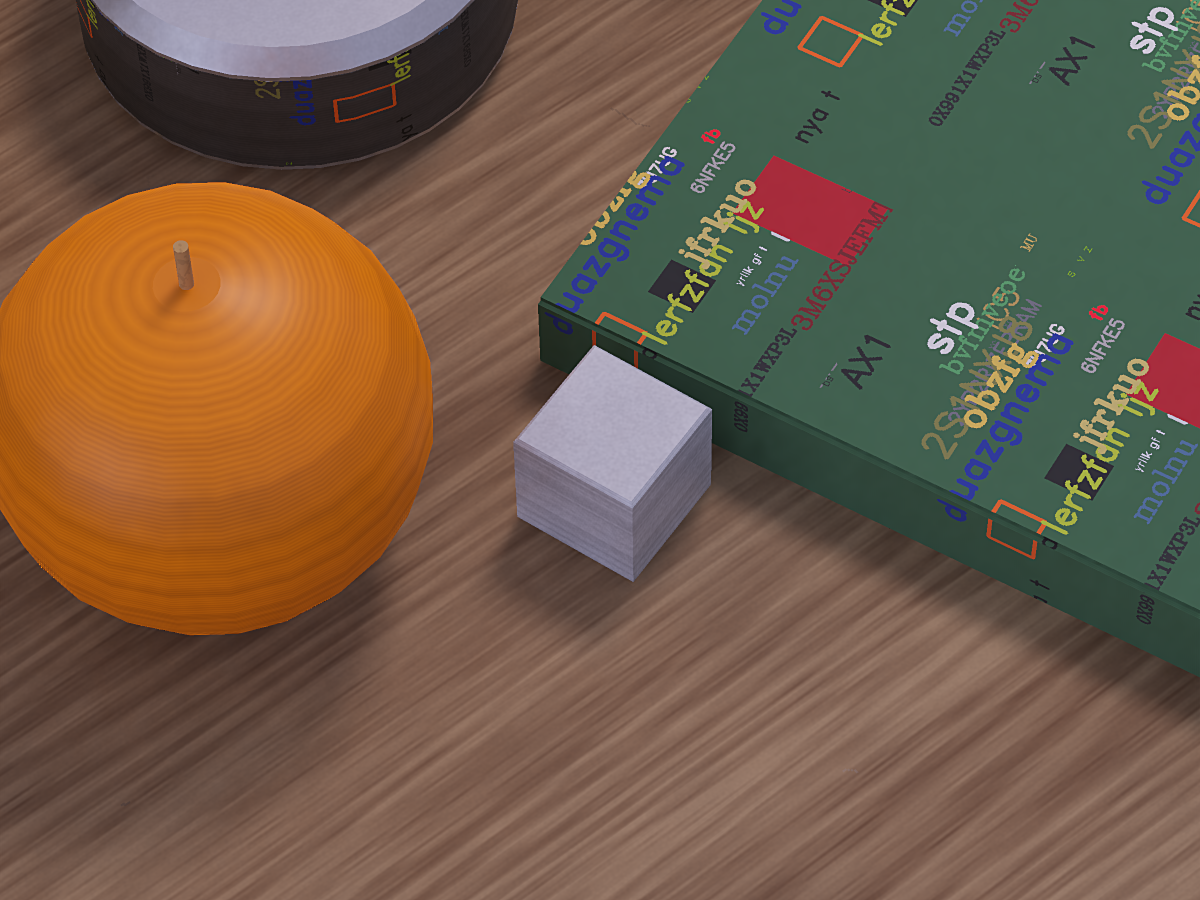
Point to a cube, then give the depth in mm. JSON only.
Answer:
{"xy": [613, 462], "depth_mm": 713}

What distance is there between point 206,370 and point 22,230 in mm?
117

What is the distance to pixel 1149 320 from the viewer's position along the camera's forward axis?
0.736 metres

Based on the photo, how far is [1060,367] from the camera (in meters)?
0.731

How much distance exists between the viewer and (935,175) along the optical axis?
75.5 centimetres

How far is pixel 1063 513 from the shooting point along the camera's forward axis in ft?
2.340

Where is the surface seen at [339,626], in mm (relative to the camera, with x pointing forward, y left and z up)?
(724, 46, -31)

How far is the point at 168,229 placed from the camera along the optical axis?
2.249 feet

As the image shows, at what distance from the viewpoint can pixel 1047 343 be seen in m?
0.734

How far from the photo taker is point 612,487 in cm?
71.0

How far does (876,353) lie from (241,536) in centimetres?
12.6

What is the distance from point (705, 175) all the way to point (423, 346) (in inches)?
3.08

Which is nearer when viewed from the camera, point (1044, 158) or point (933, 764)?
point (933, 764)

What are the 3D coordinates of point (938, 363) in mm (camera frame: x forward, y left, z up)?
(732, -60, 15)

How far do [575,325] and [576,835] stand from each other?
9.6 centimetres

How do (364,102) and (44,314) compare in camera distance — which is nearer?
(44,314)

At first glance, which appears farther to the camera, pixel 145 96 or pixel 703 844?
pixel 145 96

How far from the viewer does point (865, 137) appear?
76.1 cm
